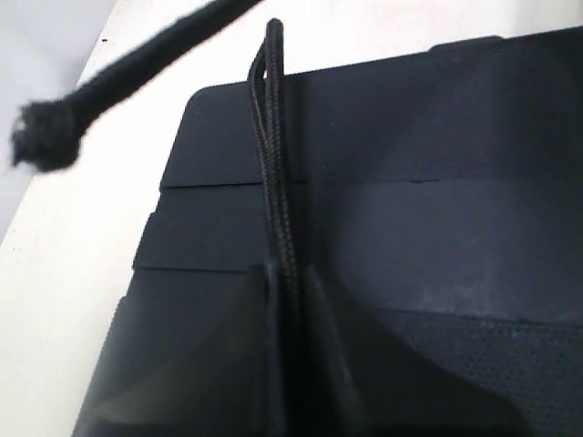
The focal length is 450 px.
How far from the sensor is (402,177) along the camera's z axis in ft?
0.509

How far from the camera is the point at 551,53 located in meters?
0.154

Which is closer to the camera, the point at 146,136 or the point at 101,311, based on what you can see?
the point at 101,311

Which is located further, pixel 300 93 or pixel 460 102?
pixel 300 93

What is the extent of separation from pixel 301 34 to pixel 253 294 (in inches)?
10.20

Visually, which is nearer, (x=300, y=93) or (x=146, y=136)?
(x=300, y=93)

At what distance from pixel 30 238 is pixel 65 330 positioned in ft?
0.325

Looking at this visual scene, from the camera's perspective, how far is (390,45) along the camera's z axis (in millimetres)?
273

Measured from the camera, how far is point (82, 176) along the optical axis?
0.350 m

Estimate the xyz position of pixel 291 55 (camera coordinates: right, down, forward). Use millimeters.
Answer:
(2, -98, 309)

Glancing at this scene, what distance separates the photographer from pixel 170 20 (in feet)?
1.333

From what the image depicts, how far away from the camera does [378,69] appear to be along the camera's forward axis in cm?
18.4

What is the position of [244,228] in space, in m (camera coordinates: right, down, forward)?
(-0.017, 0.012, 0.173)

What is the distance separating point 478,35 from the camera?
24.6cm

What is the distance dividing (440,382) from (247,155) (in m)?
0.143

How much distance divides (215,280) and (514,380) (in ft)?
0.331

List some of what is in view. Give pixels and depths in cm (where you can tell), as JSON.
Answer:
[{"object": "case lid", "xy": [455, 182], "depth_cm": 14.6}, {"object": "black cord", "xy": [275, 182]}]

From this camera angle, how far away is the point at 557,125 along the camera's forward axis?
141 mm
